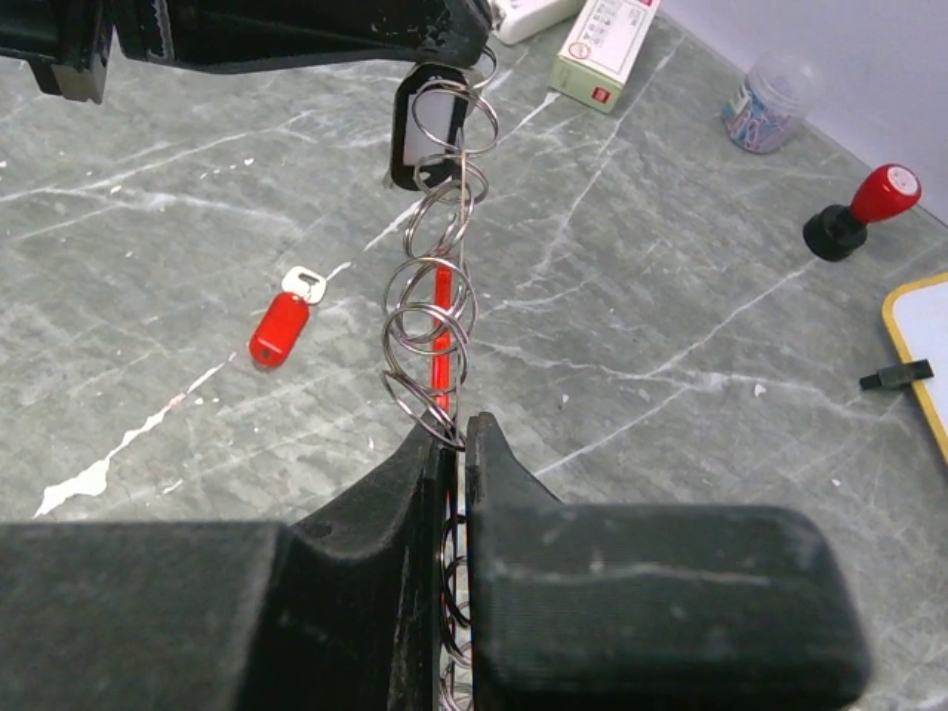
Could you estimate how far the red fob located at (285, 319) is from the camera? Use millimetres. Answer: 342 mm
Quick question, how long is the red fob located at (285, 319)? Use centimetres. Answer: 4.5 cm
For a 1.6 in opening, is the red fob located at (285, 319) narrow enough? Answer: yep
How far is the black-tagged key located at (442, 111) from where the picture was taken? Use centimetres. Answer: 16.9 cm
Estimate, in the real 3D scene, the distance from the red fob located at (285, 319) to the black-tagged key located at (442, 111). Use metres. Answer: 0.209 m
